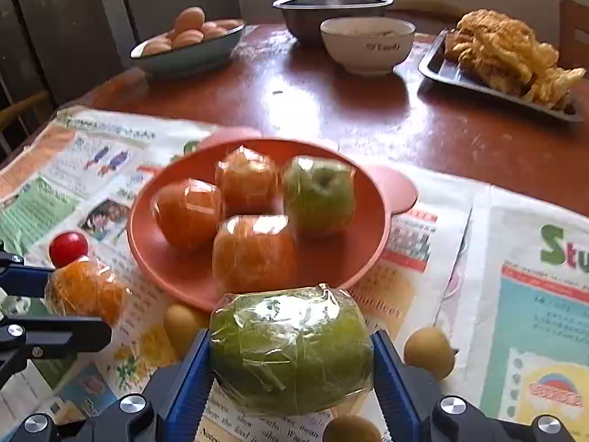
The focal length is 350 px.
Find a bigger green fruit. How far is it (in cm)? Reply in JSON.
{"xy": [285, 352], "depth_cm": 9.4}
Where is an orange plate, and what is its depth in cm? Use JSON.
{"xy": [338, 261], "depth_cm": 17.8}
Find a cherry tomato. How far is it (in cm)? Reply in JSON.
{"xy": [69, 246], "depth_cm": 19.6}
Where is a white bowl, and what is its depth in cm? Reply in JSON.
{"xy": [369, 45], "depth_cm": 31.4}
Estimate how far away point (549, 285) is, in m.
0.158
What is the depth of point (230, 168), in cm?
20.0
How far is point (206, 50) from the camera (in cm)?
40.4
